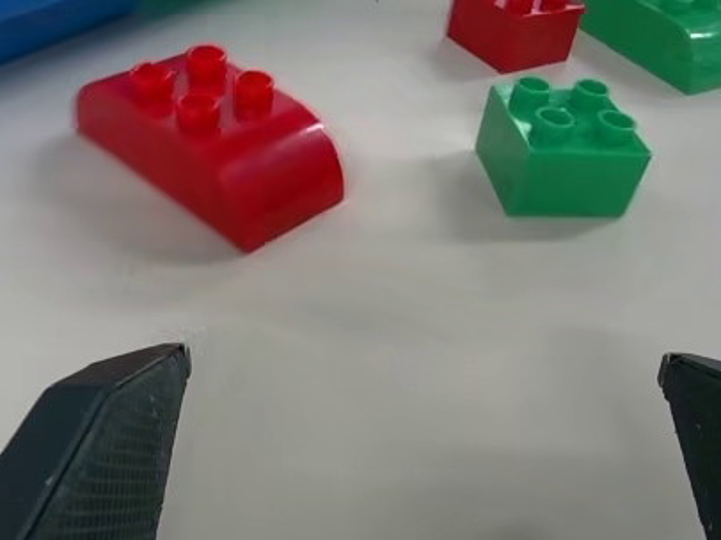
(1) How far into the scene is the long red block at [210, 142], counting from the camera (m)?
Solution: 0.147
(2) Which is farther from the spot the photo was taken from, pixel [199, 292] or pixel [315, 484]?
Solution: pixel [199, 292]
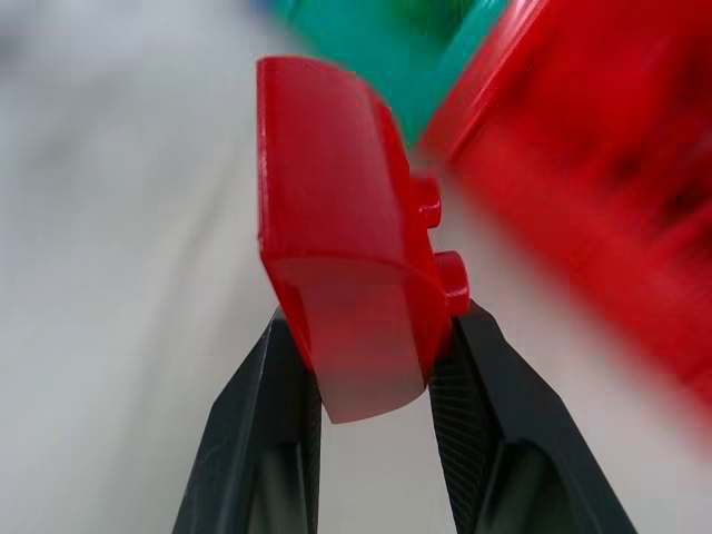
(3) How far into the scene is pixel [308, 382], counting from the camera (m)?
Solution: 0.066
(4) Which is farther from the spot the photo was taken from, the red block at [346, 302] or pixel [197, 233]?
Solution: pixel [197, 233]
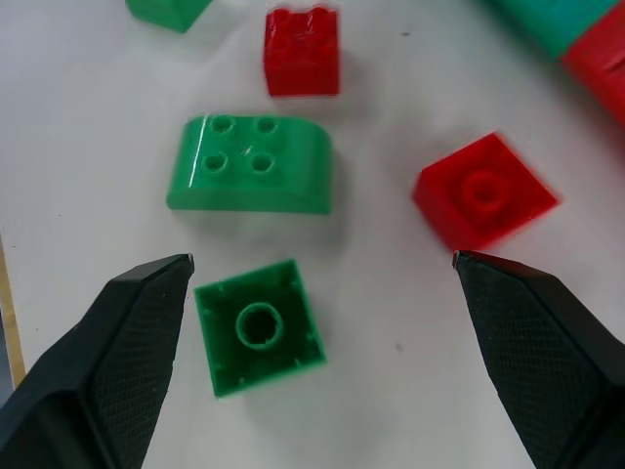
(5) How far into the scene is the upturned green block at [258, 327], counting from the camera (m)?
Solution: 0.120
(6) Which is farther from the spot the photo was taken from, pixel [259, 425] or pixel [338, 228]?
Solution: pixel [338, 228]
